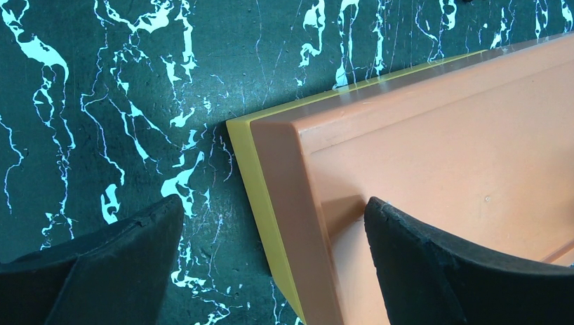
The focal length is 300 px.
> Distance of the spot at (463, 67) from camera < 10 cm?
no
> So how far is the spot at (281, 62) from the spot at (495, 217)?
20.2 cm
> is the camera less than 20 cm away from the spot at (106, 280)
yes
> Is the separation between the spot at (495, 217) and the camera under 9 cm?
no
